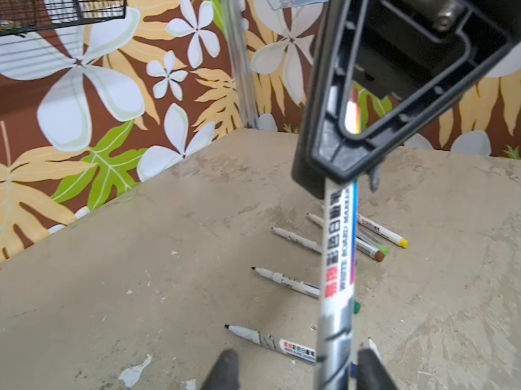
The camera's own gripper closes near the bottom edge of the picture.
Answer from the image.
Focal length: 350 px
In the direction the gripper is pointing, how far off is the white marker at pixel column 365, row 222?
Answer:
0.322 m
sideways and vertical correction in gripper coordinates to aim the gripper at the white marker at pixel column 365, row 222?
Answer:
right by 0.097 m, then down by 0.171 m
